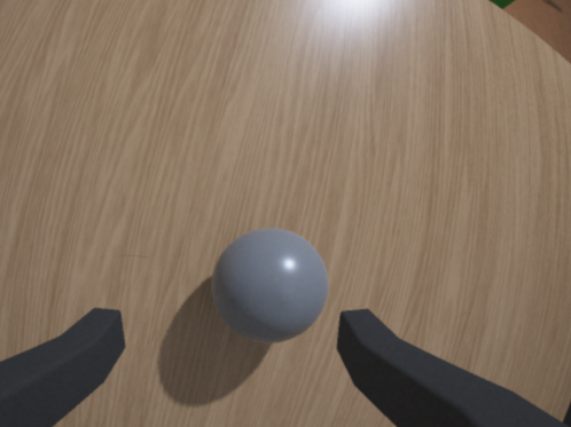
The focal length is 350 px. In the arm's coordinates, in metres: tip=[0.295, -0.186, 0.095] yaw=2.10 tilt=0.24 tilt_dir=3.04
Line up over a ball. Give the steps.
Ball: at (270, 285)
Spot straight below the gripper: (212, 287)
Gap right in the image ≈ 0.026 m
Gap up in the image ≈ 0.005 m
Image right, in the arm's axes = (cos(yaw), sin(yaw)) = (cos(2.10), sin(2.10)) = (-0.505, 0.863)
Image up, in the arm's axes = (-sin(yaw), cos(yaw)) = (-0.863, -0.505)
Move = gap right · image right + gap up · image up = 0.026 · (-0.505, 0.863) + 0.005 · (-0.863, -0.505) = (-0.017, 0.020) m
Goal = tip + move = (0.295, -0.186) + (-0.017, 0.020) = (0.278, -0.166) m
Distance to move = √((-0.017)² + 0.020²) = 0.026 m
Lined up to begin with (within 0.02 m)? 0.026 ≥ 0.02, so no
